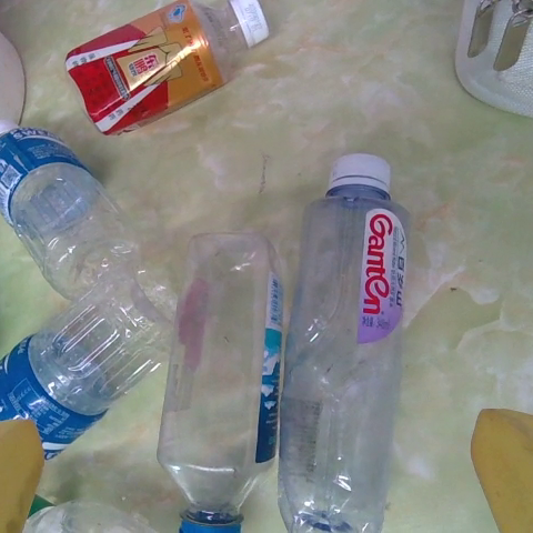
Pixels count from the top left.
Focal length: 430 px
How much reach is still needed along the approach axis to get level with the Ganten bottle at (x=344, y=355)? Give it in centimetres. 8.7 cm
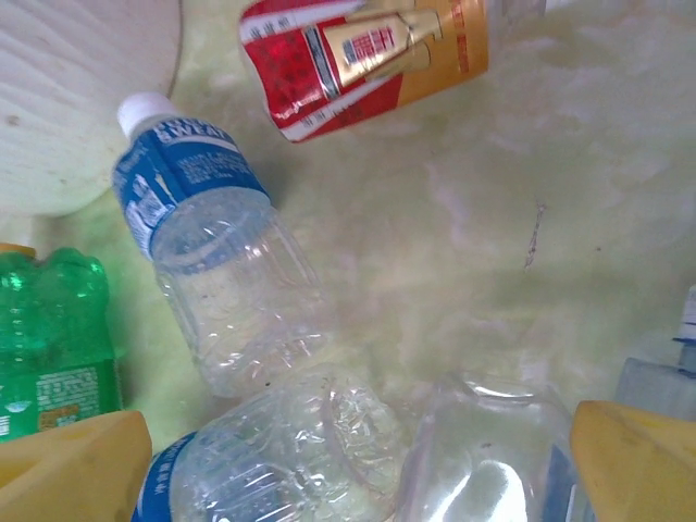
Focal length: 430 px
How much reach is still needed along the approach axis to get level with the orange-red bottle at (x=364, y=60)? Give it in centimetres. 10.8 cm
